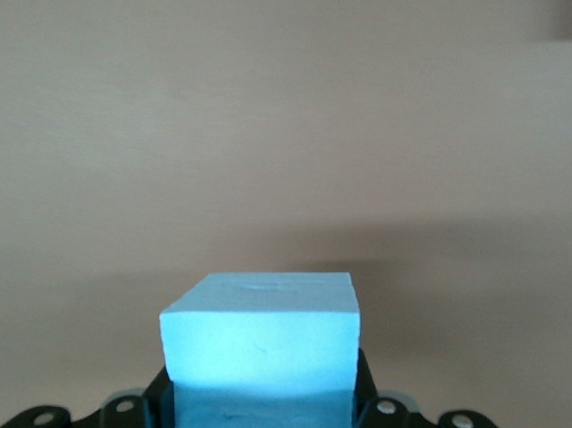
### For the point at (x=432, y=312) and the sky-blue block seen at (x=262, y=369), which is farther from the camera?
point at (x=432, y=312)

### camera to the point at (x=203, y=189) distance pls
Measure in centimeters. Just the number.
29.5

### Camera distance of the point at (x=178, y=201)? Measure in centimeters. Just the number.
29.6

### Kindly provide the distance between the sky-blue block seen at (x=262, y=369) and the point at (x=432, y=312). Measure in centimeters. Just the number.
22.1

